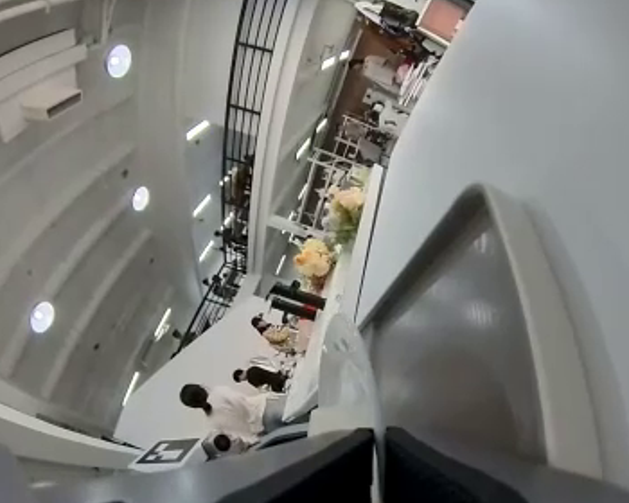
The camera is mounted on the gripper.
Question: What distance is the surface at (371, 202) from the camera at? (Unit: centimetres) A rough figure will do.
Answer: 74 cm

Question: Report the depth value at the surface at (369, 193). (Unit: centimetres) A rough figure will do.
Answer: 77 cm

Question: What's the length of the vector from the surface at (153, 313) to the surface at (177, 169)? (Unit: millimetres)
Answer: 3478 mm

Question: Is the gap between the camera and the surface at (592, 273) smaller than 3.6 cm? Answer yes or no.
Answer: no

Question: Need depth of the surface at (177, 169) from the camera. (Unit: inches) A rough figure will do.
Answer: 226 in

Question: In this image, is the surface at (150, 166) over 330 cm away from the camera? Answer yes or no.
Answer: yes

